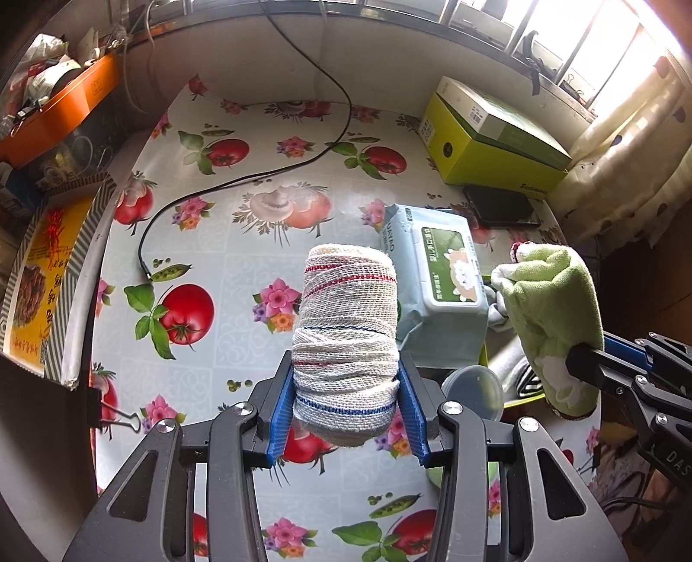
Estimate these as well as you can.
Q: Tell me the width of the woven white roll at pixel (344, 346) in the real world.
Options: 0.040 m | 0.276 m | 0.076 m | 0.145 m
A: 0.040 m
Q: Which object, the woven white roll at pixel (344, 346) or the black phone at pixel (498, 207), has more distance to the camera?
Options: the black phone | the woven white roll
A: the black phone
